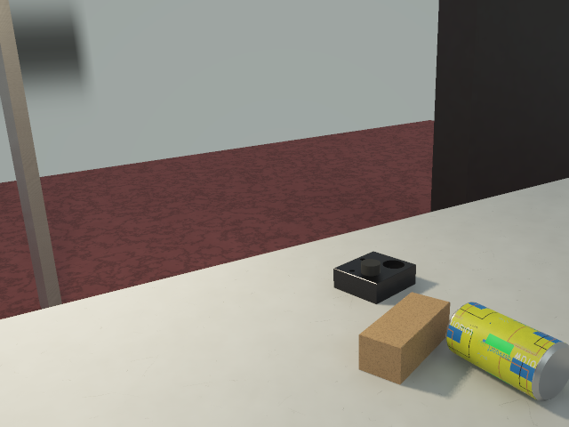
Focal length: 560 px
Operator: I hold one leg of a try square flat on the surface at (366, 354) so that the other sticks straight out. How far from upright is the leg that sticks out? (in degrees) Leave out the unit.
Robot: 90
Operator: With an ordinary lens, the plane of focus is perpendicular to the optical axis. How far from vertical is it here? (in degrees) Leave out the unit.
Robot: 18
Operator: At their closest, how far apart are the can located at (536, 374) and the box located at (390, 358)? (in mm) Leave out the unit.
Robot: 18
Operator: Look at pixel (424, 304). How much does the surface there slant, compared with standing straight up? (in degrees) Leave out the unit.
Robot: 90
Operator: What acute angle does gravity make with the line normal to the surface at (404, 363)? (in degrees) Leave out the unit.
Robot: 90
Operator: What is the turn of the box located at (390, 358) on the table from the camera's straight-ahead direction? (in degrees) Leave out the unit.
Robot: 39
